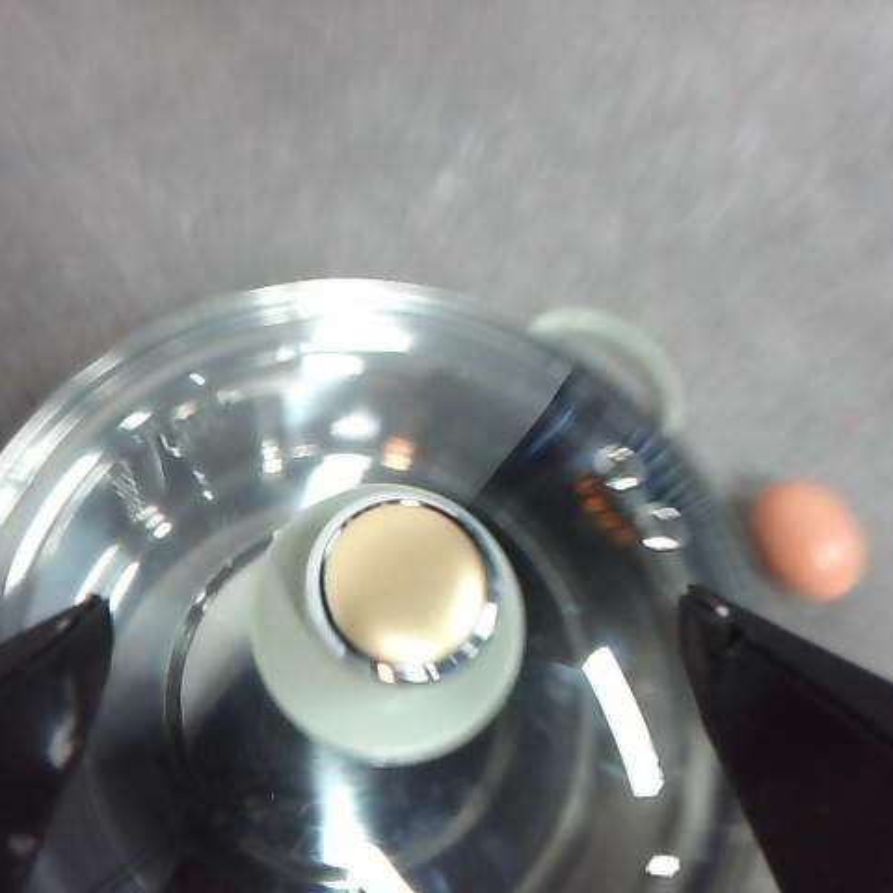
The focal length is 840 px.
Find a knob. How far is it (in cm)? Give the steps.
Location: (404, 616)
Opposite edges: (348, 521), (461, 648)
Span in the image = √((461 − 348)² + (648 − 521)²) = 170 px
Actual span ≈ 3.9 cm
Distance from the camera = focal length × actual span ÷ span in the image = 840 × 3.9 ÷ 170 = 19.3 cm
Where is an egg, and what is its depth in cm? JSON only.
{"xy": [808, 540], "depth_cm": 39.7}
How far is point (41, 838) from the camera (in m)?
0.110
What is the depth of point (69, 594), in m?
0.265
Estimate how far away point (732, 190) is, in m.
0.531
